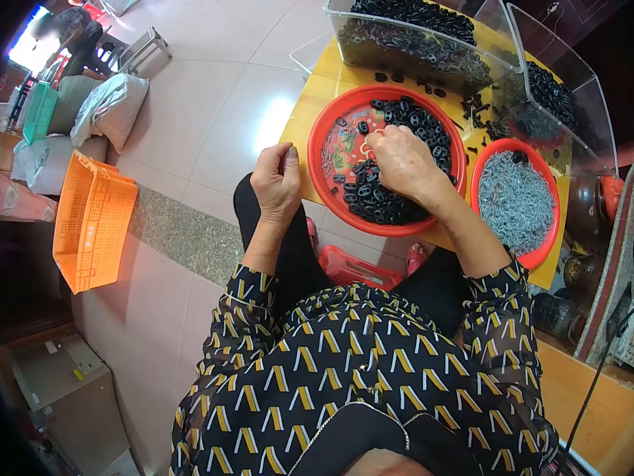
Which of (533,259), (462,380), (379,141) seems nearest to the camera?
(462,380)

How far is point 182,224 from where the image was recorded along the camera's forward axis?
3.151 ft

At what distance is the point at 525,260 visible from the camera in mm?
320

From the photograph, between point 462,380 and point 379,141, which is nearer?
point 462,380

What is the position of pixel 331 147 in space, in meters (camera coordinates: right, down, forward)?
(0.020, -0.141, 0.361)

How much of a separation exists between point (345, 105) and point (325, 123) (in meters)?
0.05

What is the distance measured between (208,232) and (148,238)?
0.39 metres

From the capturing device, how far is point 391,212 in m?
0.34

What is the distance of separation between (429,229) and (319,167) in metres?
0.19

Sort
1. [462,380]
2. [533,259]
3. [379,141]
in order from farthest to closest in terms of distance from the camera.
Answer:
[533,259] > [379,141] > [462,380]

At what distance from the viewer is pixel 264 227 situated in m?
0.34

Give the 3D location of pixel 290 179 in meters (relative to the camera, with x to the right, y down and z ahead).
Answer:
(-0.036, -0.078, 0.318)

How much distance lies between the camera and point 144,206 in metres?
1.01

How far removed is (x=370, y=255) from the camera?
0.88 metres

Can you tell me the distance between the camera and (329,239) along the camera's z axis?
0.88 m

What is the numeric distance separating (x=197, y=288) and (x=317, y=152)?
0.86 metres

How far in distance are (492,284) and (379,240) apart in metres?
0.65

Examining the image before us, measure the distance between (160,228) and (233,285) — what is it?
911 millimetres

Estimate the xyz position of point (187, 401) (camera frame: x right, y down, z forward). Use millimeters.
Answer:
(-133, 159, 175)

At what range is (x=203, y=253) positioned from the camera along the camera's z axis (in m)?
0.94

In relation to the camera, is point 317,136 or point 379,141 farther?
point 317,136

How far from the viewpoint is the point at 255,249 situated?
33.9 centimetres
